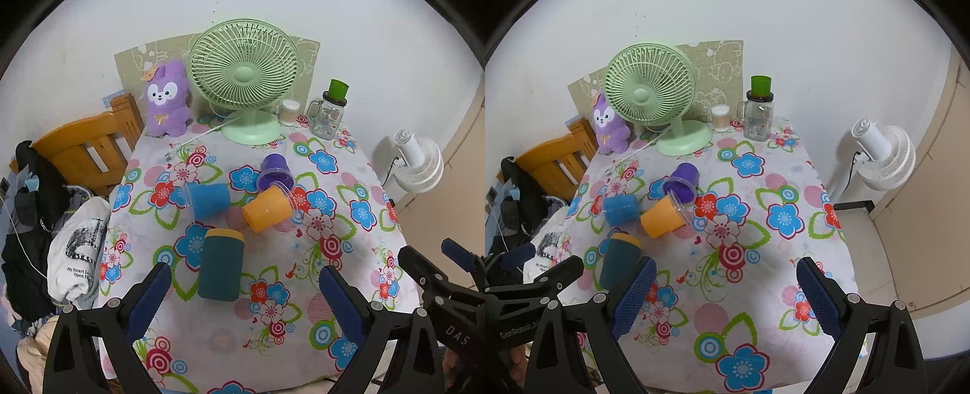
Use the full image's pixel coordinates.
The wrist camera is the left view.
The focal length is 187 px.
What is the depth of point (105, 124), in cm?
45.3
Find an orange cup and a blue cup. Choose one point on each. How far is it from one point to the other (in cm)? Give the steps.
Orange cup: pixel (266, 209), depth ≈ 31.6 cm
Blue cup: pixel (208, 198), depth ≈ 32.4 cm
Gap across the image ≈ 10.2 cm
Depth gap = 32.4 − 31.6 = 0.8 cm
Distance = √(gap across the image² + depth gap²) = √(10.2² + 0.8²) = 10.2 cm
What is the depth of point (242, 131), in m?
0.481
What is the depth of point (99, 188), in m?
0.720
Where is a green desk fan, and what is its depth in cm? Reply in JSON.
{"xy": [245, 79], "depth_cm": 28.1}
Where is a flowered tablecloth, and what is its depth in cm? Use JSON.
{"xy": [348, 273], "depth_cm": 31.1}
